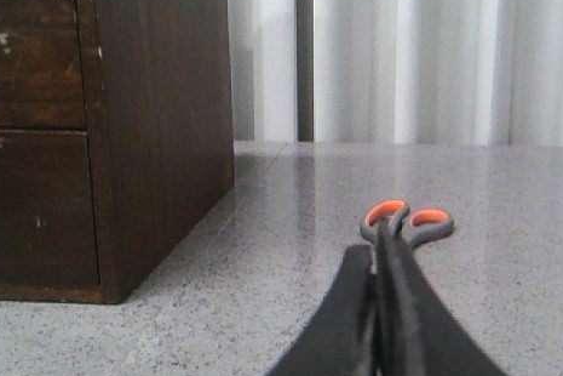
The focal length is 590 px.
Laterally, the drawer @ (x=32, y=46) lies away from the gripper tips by 0.20 m left.
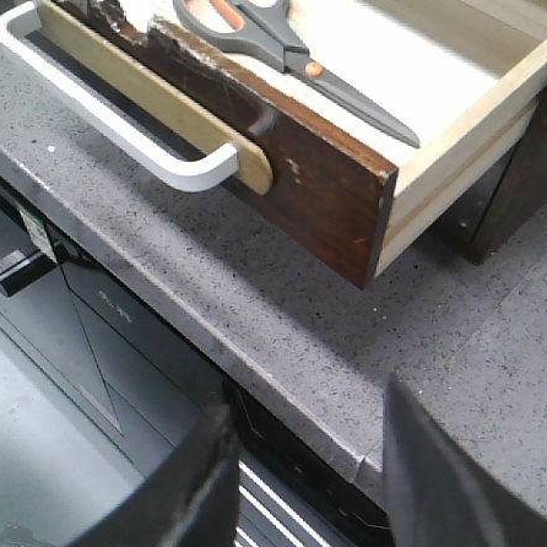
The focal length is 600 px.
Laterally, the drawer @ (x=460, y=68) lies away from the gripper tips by 0.09 m right.
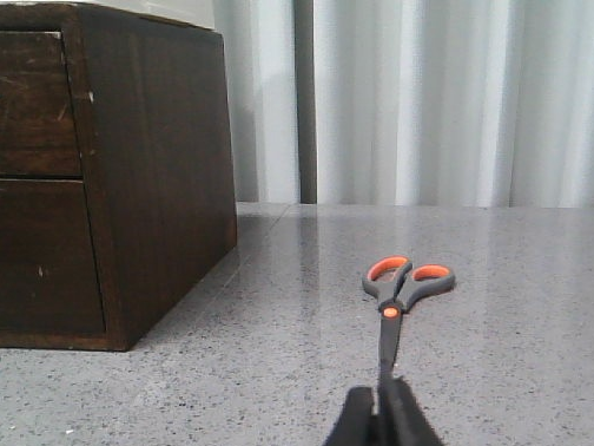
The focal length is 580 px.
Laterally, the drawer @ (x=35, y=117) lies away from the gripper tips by 0.19 m left.
